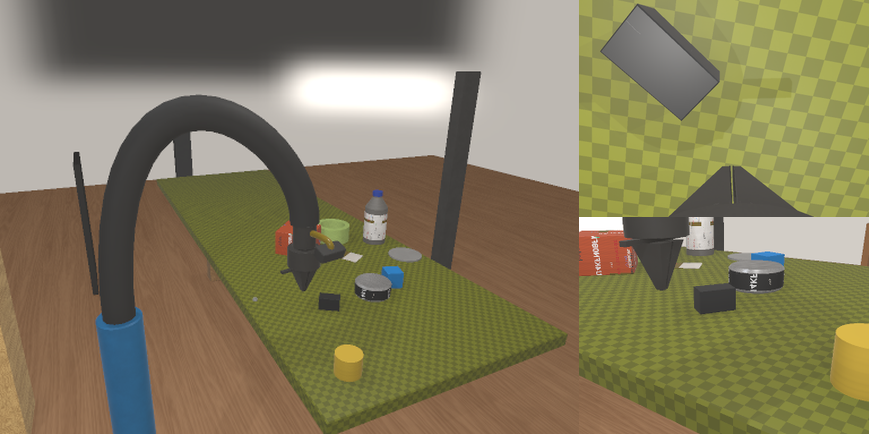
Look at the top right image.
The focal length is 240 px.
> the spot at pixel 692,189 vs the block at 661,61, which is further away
the spot at pixel 692,189
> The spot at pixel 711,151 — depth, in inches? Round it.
approximately 6 inches
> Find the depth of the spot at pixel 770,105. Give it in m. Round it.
approximately 0.14 meters
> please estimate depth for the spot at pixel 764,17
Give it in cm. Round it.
approximately 13 centimeters
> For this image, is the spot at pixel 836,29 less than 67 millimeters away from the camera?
no
